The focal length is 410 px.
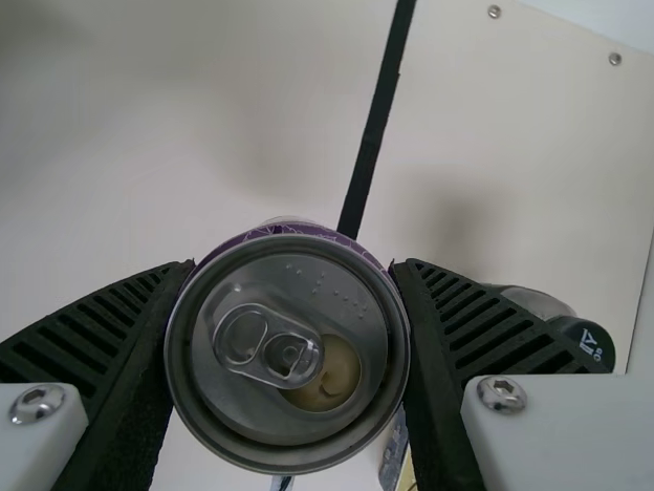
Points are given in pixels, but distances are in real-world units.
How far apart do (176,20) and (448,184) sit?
0.928 feet

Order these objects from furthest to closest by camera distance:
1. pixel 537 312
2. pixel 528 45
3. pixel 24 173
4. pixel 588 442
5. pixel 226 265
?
pixel 528 45, pixel 24 173, pixel 537 312, pixel 226 265, pixel 588 442

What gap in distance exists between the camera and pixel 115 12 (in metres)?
0.346

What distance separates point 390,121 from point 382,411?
0.328m

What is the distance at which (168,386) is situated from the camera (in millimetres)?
91

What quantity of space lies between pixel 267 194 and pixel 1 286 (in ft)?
0.732

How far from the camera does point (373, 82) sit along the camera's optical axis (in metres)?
0.381

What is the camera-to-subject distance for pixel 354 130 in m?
0.375

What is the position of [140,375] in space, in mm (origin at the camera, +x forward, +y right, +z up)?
(78, -36, -25)

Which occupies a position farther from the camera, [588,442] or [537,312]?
[537,312]

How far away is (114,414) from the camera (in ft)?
0.226

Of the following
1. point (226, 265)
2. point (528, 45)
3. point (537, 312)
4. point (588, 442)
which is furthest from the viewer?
point (528, 45)

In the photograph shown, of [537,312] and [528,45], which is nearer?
[537,312]

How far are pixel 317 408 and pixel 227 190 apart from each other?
0.285 meters

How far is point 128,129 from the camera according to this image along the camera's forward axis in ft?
1.125

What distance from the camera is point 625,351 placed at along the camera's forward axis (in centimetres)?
41.2

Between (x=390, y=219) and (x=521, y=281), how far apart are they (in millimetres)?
143

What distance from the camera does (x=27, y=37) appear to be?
33.4 cm

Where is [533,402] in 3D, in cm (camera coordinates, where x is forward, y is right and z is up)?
(6.3, 3.2, -2.4)

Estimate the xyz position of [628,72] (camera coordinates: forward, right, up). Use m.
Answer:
(0.429, 0.316, 0.181)

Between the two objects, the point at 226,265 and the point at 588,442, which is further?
the point at 226,265

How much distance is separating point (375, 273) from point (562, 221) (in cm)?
38.3

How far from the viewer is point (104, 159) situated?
1.111ft
